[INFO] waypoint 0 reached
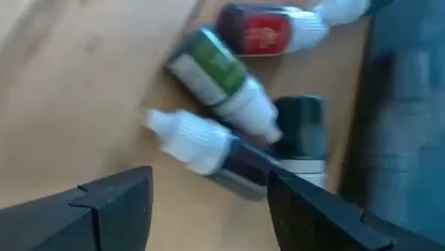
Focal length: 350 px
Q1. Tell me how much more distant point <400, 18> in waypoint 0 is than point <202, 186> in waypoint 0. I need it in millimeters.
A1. 41 mm

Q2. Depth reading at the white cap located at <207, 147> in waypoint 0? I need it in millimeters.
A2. 109 mm

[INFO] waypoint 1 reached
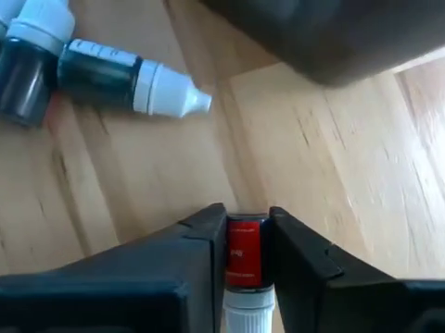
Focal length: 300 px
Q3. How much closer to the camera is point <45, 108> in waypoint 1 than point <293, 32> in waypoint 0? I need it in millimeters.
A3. 40 mm

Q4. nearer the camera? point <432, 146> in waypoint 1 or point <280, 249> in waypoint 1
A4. Point <280, 249> in waypoint 1

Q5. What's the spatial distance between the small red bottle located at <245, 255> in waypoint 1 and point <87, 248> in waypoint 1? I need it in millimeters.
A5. 48 mm

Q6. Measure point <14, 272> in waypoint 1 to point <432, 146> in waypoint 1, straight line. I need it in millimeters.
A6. 155 mm

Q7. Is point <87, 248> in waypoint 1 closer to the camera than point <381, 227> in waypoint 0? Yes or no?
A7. No

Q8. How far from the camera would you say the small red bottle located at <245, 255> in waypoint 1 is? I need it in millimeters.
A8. 87 mm

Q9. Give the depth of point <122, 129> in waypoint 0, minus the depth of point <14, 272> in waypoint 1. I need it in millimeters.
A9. 24 mm

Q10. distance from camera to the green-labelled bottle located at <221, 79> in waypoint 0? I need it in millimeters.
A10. 113 mm

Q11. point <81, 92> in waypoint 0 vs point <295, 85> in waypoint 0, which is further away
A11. Point <295, 85> in waypoint 0

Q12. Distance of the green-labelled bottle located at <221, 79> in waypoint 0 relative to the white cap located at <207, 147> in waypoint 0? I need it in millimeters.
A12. 23 mm

